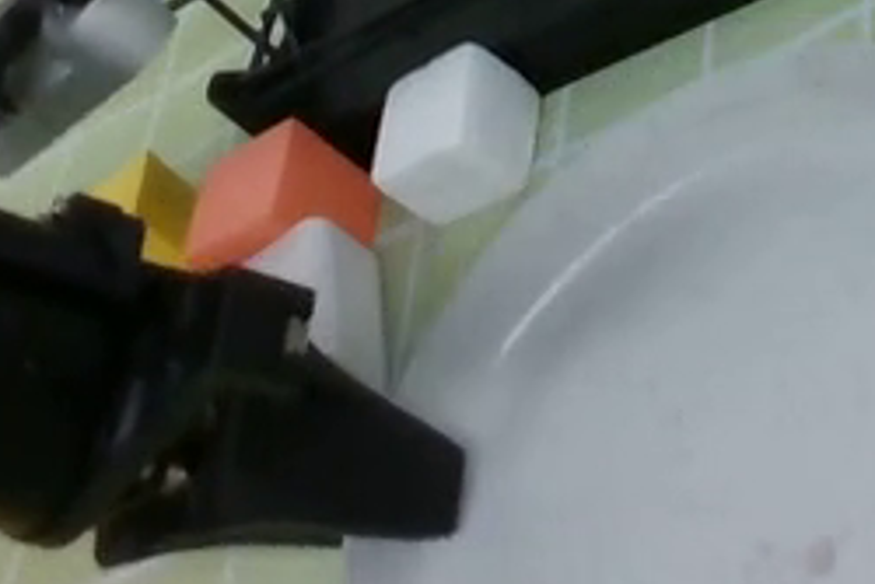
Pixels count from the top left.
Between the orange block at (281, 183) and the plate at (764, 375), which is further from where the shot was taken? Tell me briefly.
The orange block lies farther out.
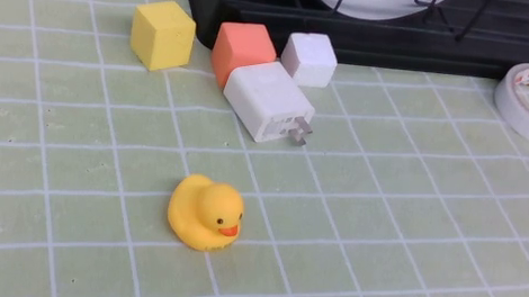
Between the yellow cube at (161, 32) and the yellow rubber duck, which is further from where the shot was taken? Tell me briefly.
The yellow cube lies farther out.
